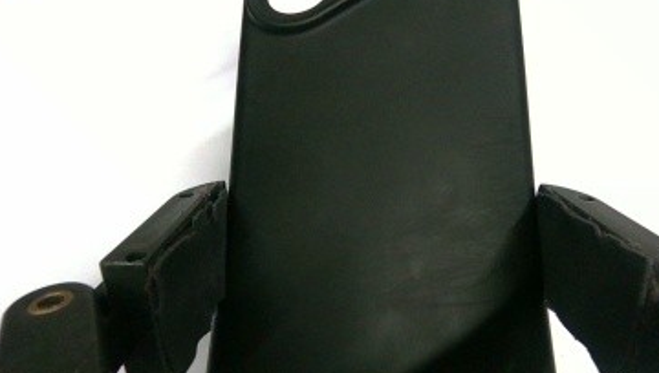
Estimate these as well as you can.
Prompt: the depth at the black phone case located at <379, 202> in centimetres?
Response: Roughly 8.4cm

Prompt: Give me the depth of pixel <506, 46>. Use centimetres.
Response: Roughly 9.3cm

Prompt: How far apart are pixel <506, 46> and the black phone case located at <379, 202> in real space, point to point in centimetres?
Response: Roughly 4.9cm

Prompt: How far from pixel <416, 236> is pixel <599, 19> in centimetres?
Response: Roughly 18.6cm

